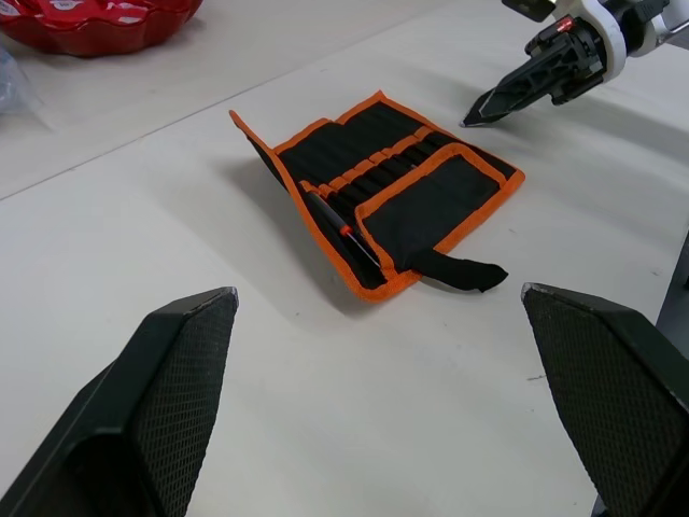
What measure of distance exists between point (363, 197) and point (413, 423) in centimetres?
15.7

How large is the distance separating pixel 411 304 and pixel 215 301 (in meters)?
0.172

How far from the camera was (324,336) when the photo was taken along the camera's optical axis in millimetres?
228

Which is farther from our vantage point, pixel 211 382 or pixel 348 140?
pixel 348 140

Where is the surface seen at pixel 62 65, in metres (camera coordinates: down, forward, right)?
(-0.198, 0.435, -0.292)

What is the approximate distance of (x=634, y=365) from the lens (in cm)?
6.5

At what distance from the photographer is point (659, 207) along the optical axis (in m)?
0.319

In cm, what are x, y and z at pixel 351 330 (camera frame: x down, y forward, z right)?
(4.0, 23.2, 0.4)

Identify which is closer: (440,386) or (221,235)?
(440,386)

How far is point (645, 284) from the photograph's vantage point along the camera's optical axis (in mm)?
265

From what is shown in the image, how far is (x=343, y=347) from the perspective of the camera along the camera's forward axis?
0.737 feet

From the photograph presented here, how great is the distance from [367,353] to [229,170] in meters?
0.180

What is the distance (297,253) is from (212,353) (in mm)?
184

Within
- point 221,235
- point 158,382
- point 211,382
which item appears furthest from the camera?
point 221,235

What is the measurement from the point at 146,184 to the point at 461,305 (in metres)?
0.233

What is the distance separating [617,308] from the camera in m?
0.076

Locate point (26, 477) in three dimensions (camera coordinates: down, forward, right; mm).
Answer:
(28, 53, -41)

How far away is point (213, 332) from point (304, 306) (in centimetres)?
15.4

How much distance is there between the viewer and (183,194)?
0.984 feet

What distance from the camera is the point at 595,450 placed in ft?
0.243

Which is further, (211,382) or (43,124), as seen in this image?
(43,124)

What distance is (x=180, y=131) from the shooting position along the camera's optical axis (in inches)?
13.91

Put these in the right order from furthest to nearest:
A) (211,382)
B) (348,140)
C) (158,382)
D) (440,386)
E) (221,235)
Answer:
(348,140) → (221,235) → (440,386) → (211,382) → (158,382)
